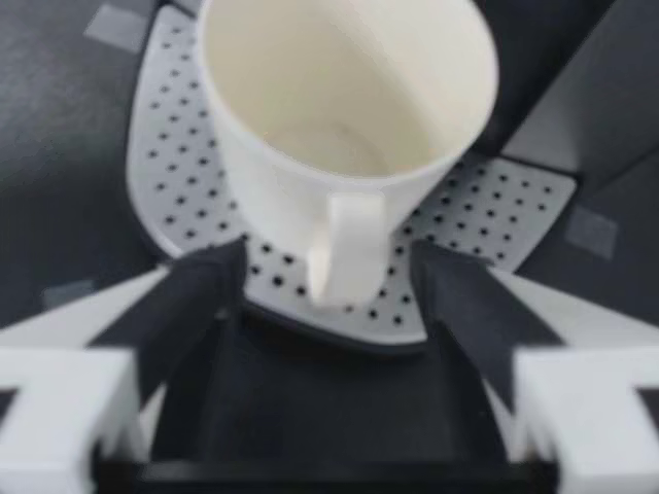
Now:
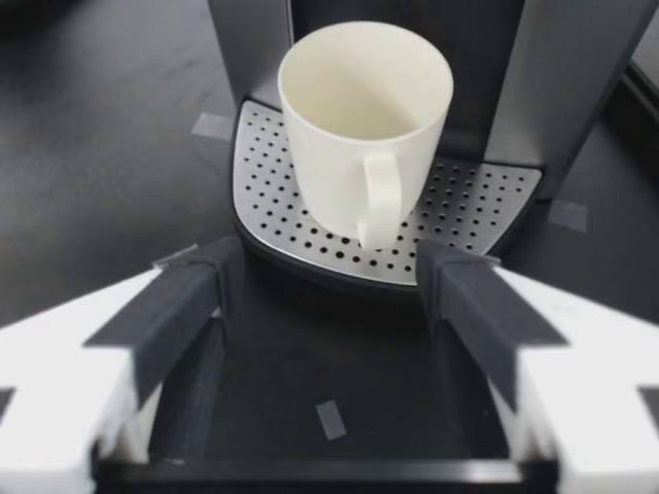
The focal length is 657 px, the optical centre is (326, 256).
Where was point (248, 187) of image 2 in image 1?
[153, 154]
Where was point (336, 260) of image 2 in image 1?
[271, 290]
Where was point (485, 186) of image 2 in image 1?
[496, 196]
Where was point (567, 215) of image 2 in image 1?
[590, 234]
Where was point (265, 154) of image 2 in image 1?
[183, 101]
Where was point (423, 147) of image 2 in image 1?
[432, 180]
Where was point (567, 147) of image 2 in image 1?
[623, 160]
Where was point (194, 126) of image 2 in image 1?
[90, 23]
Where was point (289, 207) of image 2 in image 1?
[211, 194]
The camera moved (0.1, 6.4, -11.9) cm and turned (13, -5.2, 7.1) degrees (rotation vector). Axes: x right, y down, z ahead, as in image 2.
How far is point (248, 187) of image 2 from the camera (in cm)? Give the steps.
Match in image 1: (153, 154)
Lens distortion: small
Corrected for the turn = (153, 154) rotated by (-13, 5.2, -7.1) degrees = (215, 322)
Shift in y = 322 − 187 = 135 px
Pixels from centre = 322 − 256 = 66 px
Depth = (focal length × move down − pixels from centre × move ahead) / shift = (657 × 6.4 − 66 × (-11.9)) / 135 = (4204.8 − (-785.4)) / 135 = 4990.2 / 135 = 37.0 cm
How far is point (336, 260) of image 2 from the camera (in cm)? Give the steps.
Match in image 1: (271, 290)
Lens distortion: small
Corrected for the turn = (271, 290) rotated by (-13, 5.2, -7.1) degrees = (344, 446)
Shift in y = 446 − 260 = 186 px
Pixels from centre = 446 − 256 = 190 px
Depth = (focal length × move down − pixels from centre × move ahead) / shift = (657 × 6.4 − 190 × (-11.9)) / 186 = (4204.8 − (-2261)) / 186 = 6465.8 / 186 = 34.8 cm
